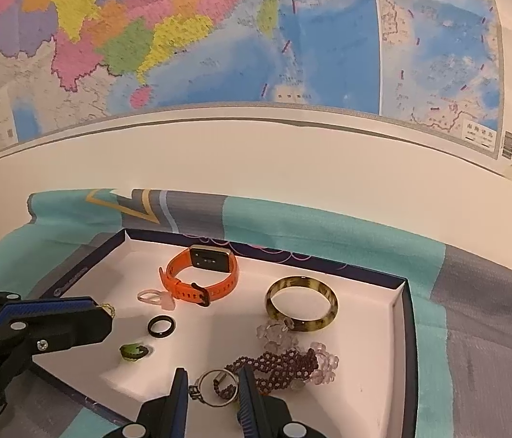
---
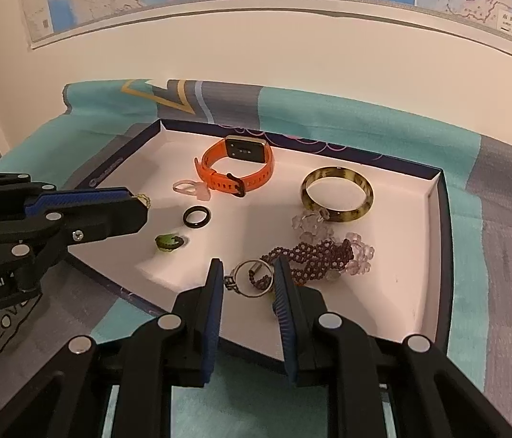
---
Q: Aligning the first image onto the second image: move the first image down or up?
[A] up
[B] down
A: A
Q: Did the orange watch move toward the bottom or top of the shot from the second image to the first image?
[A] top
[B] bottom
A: B
